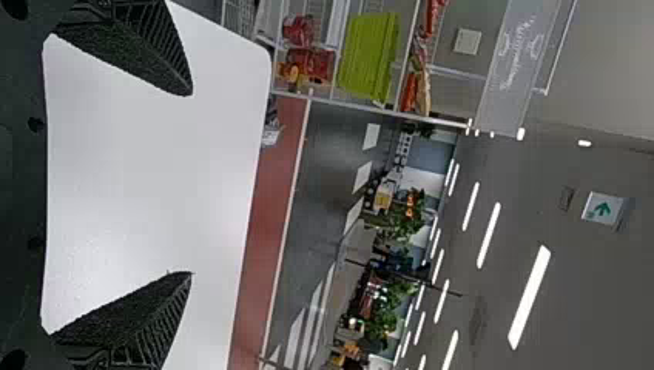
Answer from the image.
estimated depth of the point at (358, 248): 348.0 inches
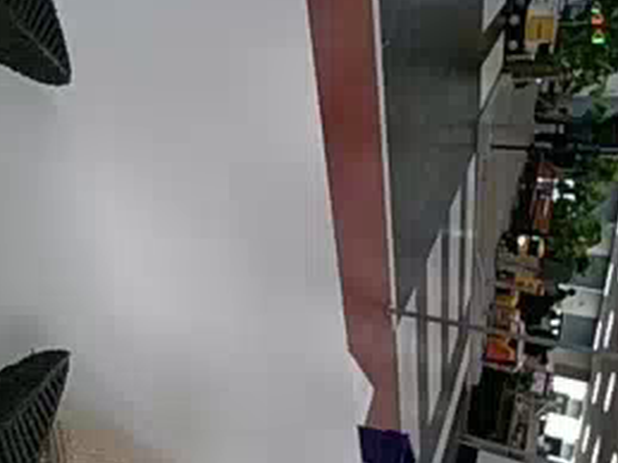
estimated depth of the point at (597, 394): 346.2 inches
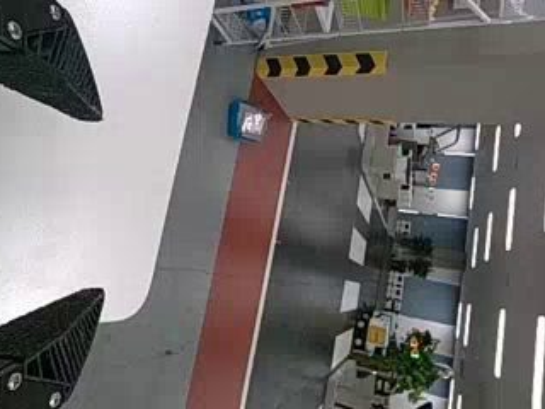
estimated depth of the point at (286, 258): 135.8 inches
